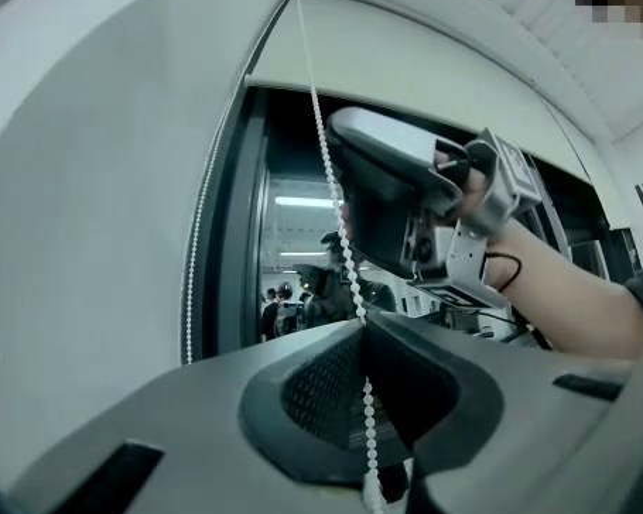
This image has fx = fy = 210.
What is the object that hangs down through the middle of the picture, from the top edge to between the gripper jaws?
A white beaded chain
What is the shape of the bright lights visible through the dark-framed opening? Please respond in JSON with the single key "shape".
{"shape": "long, narrow strip"}
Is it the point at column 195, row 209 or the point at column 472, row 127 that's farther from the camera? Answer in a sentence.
Of the point at column 195, row 209 and the point at column 472, row 127, the one sitting further away is the point at column 472, row 127.
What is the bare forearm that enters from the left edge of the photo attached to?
The bare forearm enters from the right edge of the photo, not the left, and has a metal and dark device at its hand.
